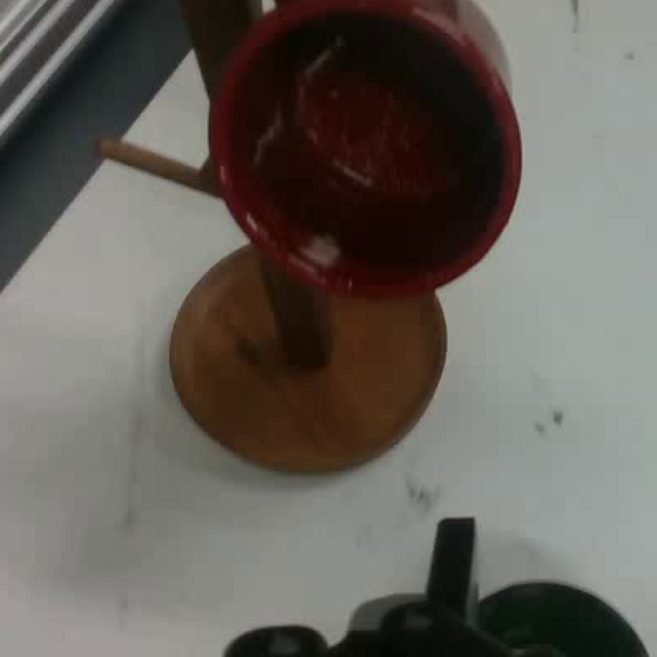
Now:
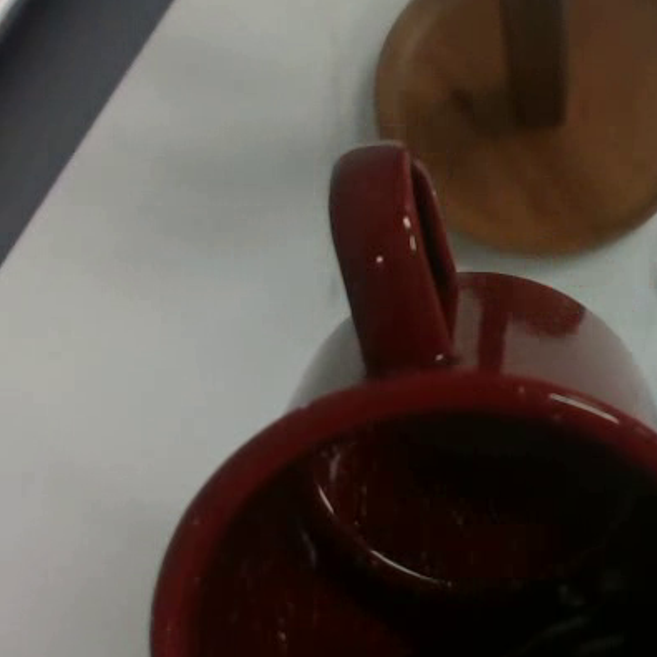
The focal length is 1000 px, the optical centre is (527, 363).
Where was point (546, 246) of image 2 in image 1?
[312, 464]
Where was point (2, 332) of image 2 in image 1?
out of view
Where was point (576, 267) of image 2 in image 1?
[343, 482]
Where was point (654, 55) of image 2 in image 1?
[401, 313]
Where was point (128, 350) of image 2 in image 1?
out of view
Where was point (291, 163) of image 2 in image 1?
[91, 408]
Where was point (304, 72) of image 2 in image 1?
[108, 335]
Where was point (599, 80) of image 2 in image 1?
[357, 333]
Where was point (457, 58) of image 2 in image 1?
[239, 320]
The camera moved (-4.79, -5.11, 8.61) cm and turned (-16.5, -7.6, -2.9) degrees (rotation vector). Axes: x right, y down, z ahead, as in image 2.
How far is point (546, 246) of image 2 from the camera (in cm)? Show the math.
Match in image 1: (312, 464)
Lens distortion: small
Without the rotation = (312, 464) rotated by (16.5, 7.6, 2.9) degrees = (449, 166)
Disparity in x = 449 − 546 = -97 px
Pixels from centre = 449 − 527 = -78 px
Depth = (focal length × move right − pixels from centre × move ahead) / disparity = (1000 × (-4.79) − (-78) × 8.61) / (-97) = (-4790 − (-671.58)) / (-97) = -4118.42 / (-97) = 42.5 cm
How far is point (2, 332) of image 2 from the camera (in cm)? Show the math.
Match in image 1: out of view, so can't triangulate
Estimated depth ≈ 44.6 cm
